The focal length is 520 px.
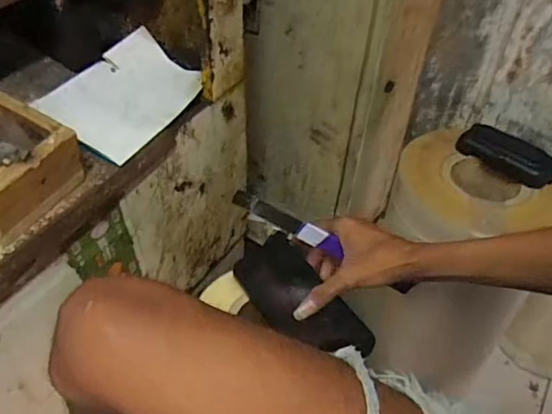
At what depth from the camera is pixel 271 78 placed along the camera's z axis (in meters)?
1.00

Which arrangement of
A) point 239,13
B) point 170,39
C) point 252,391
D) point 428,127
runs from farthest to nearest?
point 428,127
point 170,39
point 239,13
point 252,391

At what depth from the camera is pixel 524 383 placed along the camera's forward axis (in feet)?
3.11

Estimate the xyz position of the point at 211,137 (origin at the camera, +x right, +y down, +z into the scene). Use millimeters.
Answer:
(-97, -105, 775)

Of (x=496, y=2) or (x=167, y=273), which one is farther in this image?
(x=496, y=2)

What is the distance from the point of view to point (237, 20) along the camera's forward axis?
0.70m

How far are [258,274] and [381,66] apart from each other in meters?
0.46

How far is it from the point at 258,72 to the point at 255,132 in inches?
5.58

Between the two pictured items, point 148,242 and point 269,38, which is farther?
point 269,38

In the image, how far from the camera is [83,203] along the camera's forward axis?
59.1 centimetres

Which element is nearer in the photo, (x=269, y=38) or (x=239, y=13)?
(x=239, y=13)

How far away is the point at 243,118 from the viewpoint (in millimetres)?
827

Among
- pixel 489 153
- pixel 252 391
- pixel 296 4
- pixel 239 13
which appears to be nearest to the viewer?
pixel 252 391

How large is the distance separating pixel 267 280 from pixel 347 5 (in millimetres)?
510

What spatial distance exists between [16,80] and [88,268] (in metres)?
0.30

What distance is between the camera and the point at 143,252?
74.6 centimetres

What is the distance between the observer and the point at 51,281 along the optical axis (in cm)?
60.8

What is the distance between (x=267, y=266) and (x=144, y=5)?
442 mm

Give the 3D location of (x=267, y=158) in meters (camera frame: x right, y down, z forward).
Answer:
(-0.018, -0.105, 1.131)

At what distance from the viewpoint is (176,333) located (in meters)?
0.33

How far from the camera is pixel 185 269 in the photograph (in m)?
0.87

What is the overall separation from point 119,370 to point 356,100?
71.9 centimetres

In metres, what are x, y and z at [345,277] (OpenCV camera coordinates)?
(0.071, 0.072, 0.533)
